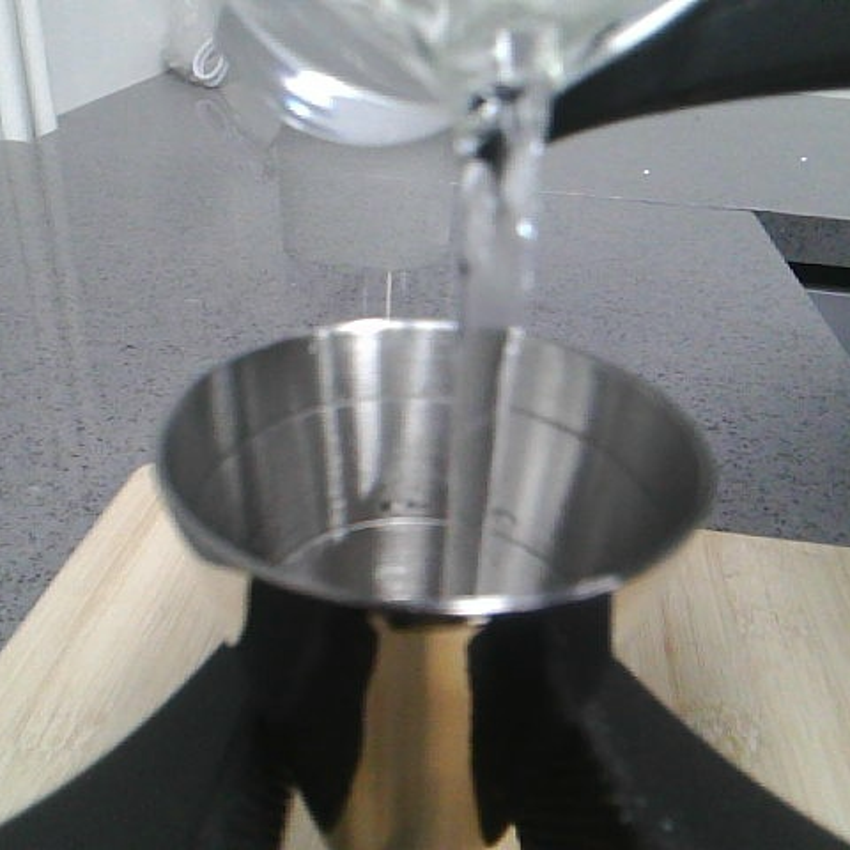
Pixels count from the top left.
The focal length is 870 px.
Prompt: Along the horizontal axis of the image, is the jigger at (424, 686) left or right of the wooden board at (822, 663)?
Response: left

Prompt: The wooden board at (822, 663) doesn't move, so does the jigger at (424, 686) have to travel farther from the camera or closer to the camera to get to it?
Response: farther

